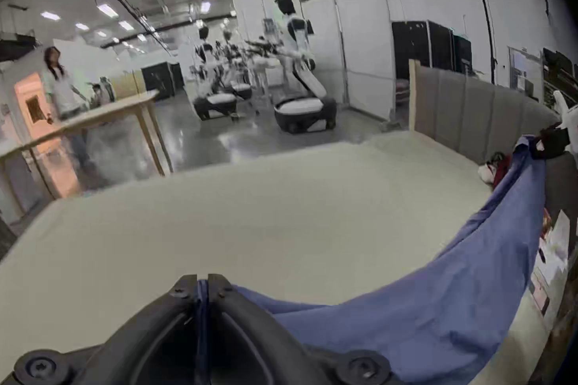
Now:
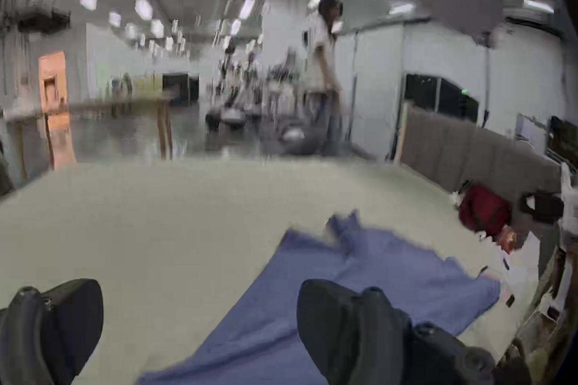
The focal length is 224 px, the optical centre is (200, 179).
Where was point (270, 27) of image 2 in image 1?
[241, 1]
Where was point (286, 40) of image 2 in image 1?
[259, 11]
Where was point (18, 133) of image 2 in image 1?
[4, 171]
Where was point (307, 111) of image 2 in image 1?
[298, 79]
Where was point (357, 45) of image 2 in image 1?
[336, 0]
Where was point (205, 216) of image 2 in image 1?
[213, 264]
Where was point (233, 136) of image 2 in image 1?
[228, 118]
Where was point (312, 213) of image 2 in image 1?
[343, 230]
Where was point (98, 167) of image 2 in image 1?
[85, 204]
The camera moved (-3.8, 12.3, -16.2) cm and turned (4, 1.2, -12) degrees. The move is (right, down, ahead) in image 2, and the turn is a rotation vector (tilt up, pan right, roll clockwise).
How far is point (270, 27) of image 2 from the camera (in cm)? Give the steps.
Match in image 1: (241, 1)
Lens distortion: too large to triangulate
Depth by eye: about 481.1 cm
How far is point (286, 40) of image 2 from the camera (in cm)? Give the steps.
Match in image 1: (259, 11)
Lens distortion: too large to triangulate
Depth by eye: about 483.7 cm
